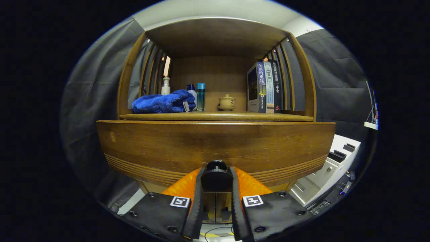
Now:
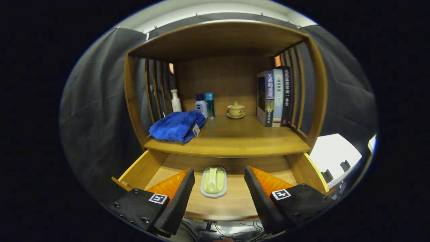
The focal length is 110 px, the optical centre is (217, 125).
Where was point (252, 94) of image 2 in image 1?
[242, 91]
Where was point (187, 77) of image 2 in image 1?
[181, 71]
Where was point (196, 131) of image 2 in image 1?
[185, 107]
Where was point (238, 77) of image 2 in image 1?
[229, 74]
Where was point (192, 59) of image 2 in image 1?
[189, 57]
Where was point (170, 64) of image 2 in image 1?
[168, 57]
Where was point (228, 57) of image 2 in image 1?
[222, 58]
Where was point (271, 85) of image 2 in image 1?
[262, 73]
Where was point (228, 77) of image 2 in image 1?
[220, 74]
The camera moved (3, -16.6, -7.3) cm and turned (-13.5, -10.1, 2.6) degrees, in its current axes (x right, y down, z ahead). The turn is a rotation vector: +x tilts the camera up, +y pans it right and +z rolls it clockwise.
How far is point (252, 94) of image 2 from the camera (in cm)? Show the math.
In image 1: (242, 91)
Lens distortion: too large to triangulate
Depth by eye ≈ 56.1 cm
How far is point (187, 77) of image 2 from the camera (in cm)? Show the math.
In image 1: (181, 71)
Lens distortion: too large to triangulate
Depth by eye ≈ 56.4 cm
